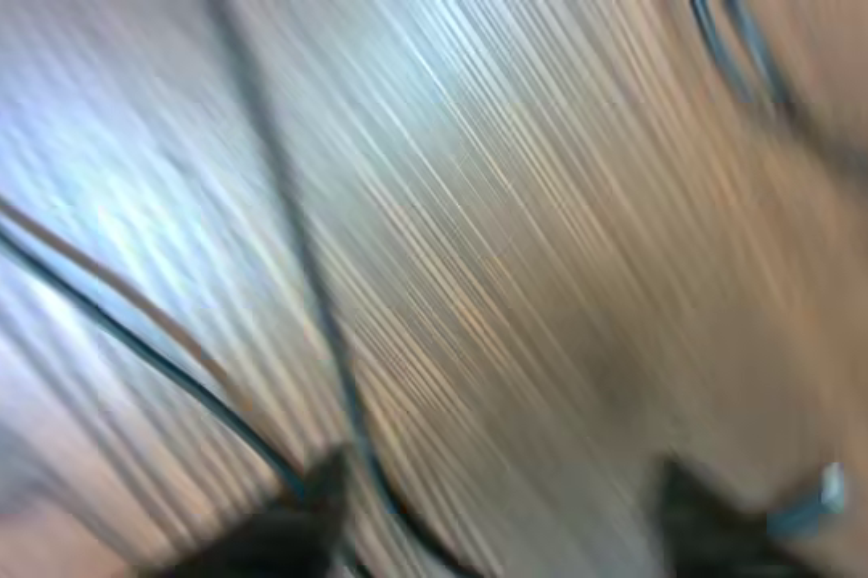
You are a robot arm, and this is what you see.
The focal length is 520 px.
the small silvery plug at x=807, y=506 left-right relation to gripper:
Right
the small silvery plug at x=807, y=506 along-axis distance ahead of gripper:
2.4 in
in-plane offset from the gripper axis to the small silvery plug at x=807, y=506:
4.2 in to the right and 3.1 in down
